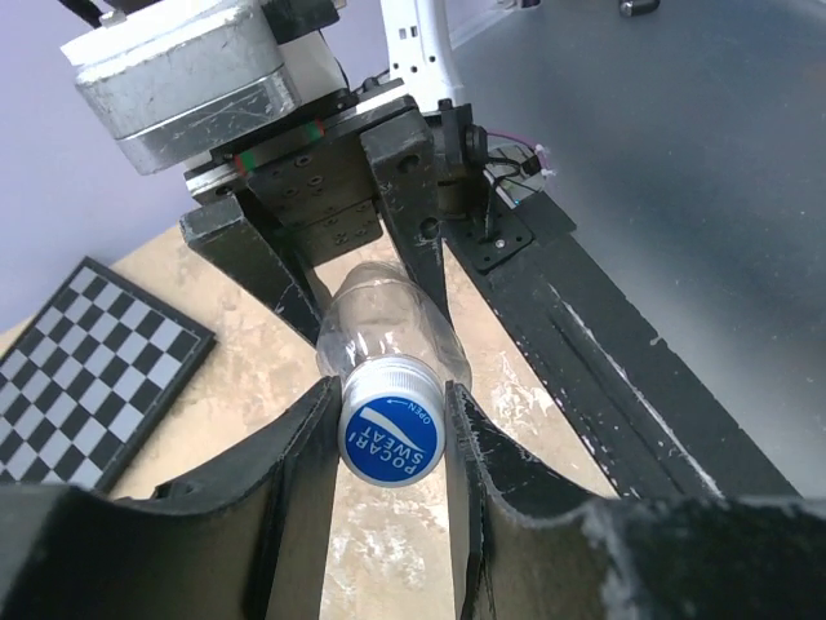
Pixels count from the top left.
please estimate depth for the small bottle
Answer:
around 133 mm
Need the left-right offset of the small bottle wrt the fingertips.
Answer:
left 2 mm
